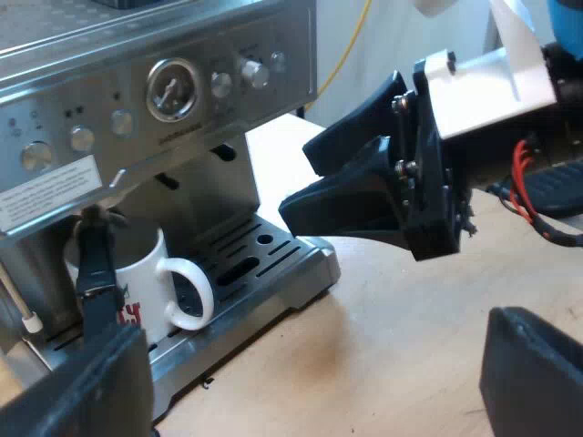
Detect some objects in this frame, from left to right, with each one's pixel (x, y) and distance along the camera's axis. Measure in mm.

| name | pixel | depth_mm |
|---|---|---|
| black portafilter | [98, 291] | 352 |
| white mug | [144, 268] | 448 |
| silver espresso machine | [147, 111] | 380 |

